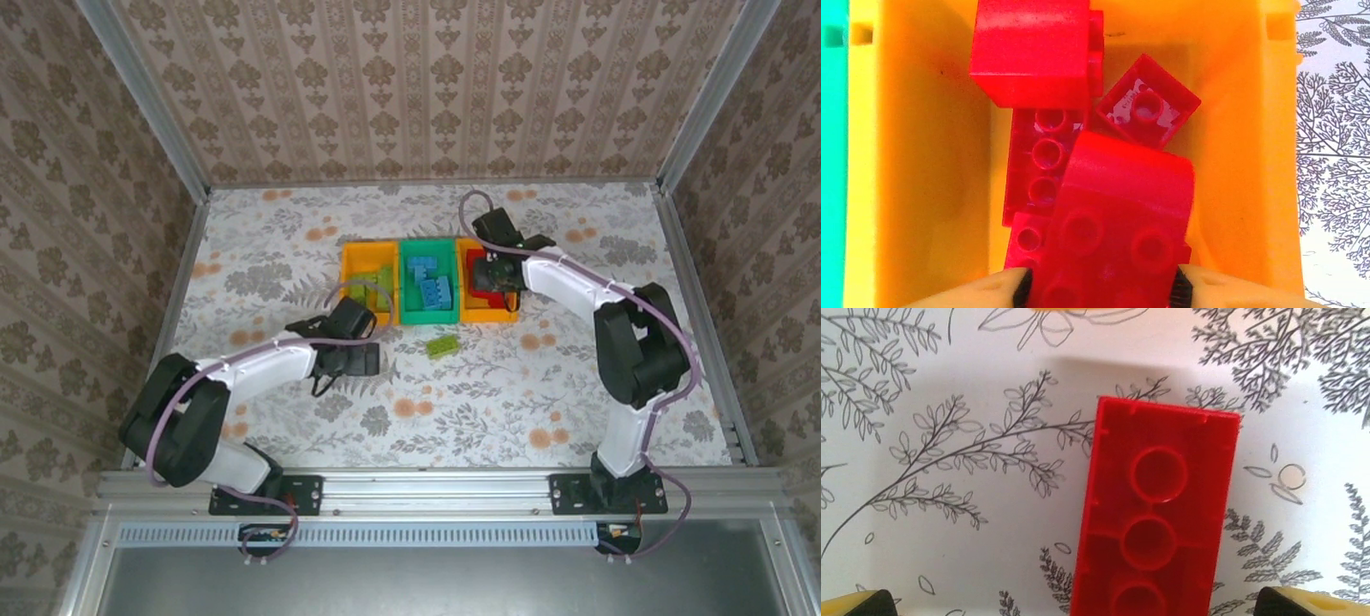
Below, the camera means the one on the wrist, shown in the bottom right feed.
> Is the red lego at [1155, 541] found on the right side of the jaws from the camera's view?
yep
> Report the depth value at the red lego at [1155, 541]. (in inches) No need to be exact.
around 3 inches
